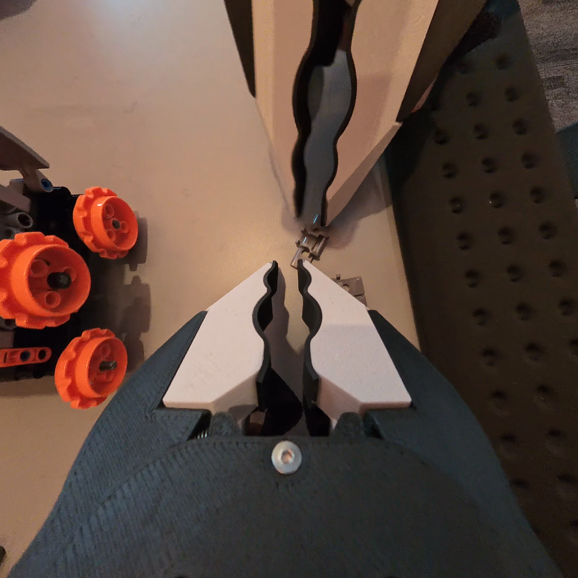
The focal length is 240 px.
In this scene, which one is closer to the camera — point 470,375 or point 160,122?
point 470,375

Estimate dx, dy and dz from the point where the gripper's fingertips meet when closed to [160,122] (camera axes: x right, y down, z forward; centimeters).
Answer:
(-9.1, -10.2, 2.0)

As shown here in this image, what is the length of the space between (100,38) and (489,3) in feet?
0.88

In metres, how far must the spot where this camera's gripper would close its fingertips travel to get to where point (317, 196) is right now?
0.05

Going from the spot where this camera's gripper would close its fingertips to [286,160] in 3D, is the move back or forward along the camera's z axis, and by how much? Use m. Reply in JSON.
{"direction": "back", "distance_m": 0.027}

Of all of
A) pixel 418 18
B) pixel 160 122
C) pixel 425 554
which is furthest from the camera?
pixel 160 122

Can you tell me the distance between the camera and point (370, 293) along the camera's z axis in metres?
0.15

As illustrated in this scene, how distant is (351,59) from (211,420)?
5.16 inches

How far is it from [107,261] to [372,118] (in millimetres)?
175

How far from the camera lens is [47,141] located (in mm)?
171

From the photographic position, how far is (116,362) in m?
0.13

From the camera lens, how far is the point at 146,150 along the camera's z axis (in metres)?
0.17

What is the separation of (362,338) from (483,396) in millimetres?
99

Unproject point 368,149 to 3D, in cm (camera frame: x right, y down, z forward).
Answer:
(3.5, -6.2, 10.8)

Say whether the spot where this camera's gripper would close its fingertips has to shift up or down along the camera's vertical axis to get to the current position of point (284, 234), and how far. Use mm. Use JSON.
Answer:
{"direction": "up", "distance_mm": 21}

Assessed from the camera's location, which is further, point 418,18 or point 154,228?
point 154,228

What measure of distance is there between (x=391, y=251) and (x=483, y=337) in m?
0.07

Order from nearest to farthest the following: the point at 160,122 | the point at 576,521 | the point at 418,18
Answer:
the point at 418,18 < the point at 576,521 < the point at 160,122

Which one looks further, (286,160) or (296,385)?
(296,385)

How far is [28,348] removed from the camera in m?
0.11

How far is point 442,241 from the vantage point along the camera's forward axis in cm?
13.8

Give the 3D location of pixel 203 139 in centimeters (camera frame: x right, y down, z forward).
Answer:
(-6.0, -10.4, 16.9)

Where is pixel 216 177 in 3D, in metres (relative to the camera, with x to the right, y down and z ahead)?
(-0.050, -0.076, 0.166)

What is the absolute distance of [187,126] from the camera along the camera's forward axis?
171 mm

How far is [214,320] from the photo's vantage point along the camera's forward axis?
0.295 ft

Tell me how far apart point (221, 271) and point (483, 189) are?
0.540 feet

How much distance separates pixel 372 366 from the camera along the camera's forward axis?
0.238ft
